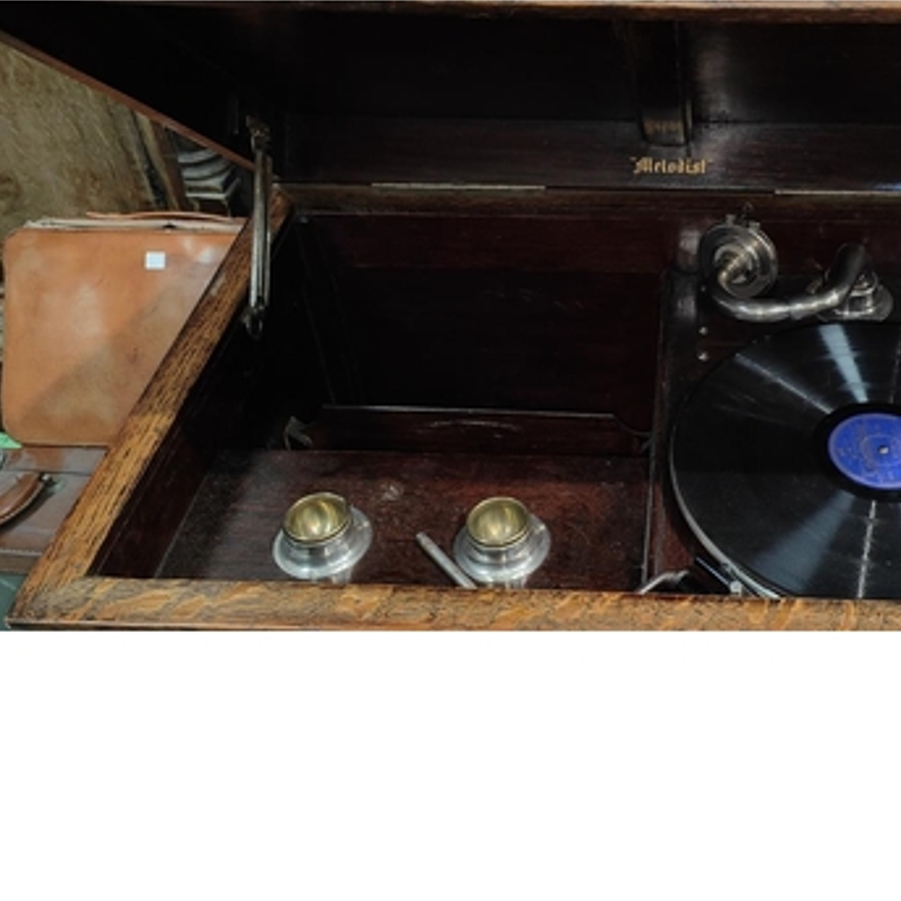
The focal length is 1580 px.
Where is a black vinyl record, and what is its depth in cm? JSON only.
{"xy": [886, 470], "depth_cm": 94.9}
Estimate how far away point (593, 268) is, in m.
1.105
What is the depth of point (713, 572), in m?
0.892
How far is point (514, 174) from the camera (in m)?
1.051
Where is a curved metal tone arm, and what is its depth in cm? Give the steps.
Pixel: (802, 302)
Edges: (724, 310), (865, 268)
Size in the image = √((865 − 724)² + (310 − 268)²) = 147 px
Actual size ≈ 9.9 cm
Depth = focal length × actual size / size in the image = 1580 × 9.9 / 147 = 106.4 cm
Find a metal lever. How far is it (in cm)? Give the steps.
Pixel: (260, 226)
Edges: (257, 336), (260, 121)
Size in the image = √((260 − 257)² + (336 − 121)²) = 215 px
Actual size ≈ 13.9 cm
Depth = focal length × actual size / size in the image = 1580 × 13.9 / 215 = 102.1 cm
